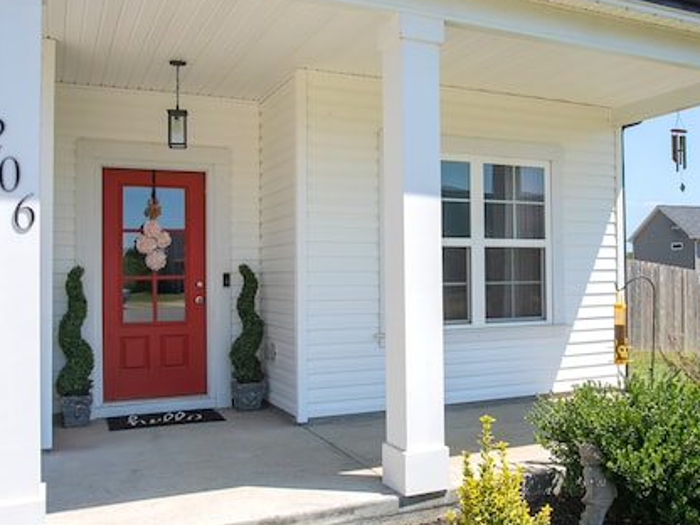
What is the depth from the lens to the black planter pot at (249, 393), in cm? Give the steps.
Edge pixels: (232, 395), (266, 395)
Physical size parallel to the image plane ≈ 31.4 cm
Size in pixels = 266 − 232 = 34 px
Focal length ≈ 710 px
Distance = focal length × physical size / size in pixels = 710 × 31.4 / 34 = 655.7 cm
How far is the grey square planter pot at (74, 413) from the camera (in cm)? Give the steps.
Edge pixels: (59, 403), (92, 403)
Physical size parallel to the image plane ≈ 26.8 cm
Size in pixels = 92 − 59 = 33 px
Distance = focal length × physical size / size in pixels = 710 × 26.8 / 33 = 576.6 cm
